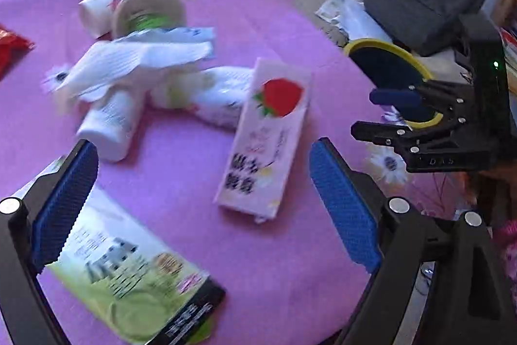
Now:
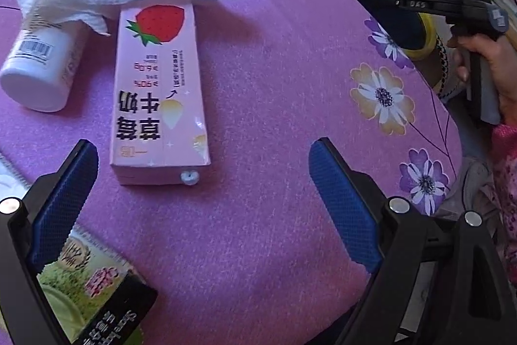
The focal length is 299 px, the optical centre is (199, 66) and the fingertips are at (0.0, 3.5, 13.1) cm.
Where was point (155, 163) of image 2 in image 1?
[243, 208]
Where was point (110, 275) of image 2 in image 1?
[196, 279]
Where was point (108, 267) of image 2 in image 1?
[195, 273]
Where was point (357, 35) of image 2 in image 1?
[373, 116]
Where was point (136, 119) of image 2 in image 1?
[240, 176]
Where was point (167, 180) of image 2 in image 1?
[244, 219]
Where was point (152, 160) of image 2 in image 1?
[242, 205]
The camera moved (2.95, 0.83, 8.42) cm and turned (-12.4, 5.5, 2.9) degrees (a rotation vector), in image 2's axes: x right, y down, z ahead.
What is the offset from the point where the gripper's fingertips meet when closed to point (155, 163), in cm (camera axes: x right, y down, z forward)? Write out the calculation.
Match in image 1: (243, 208)
Lens distortion: too large to triangulate
Depth: about 13.5 cm
Right of the camera: about -2.1 cm
Down from the camera: about 4.6 cm
From the fingertips = (right, down, depth) - fingertips = (-2.1, 4.6, 13.5) - (0.0, 3.5, 13.1) = (-2.1, 1.1, 0.4) cm
If I closed now, would that point be between the fingertips? maybe
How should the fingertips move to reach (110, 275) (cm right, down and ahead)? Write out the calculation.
Match in image 1: (196, 279)
Lens distortion: too large to triangulate
Depth: about 11.3 cm
Right of the camera: about -4.3 cm
Down from the camera: about 10.1 cm
From the fingertips = (right, down, depth) - fingertips = (-4.3, 10.1, 11.3) - (0.0, 3.5, 13.1) = (-4.3, 6.6, -1.8) cm
If I closed now, would that point be between the fingertips? no
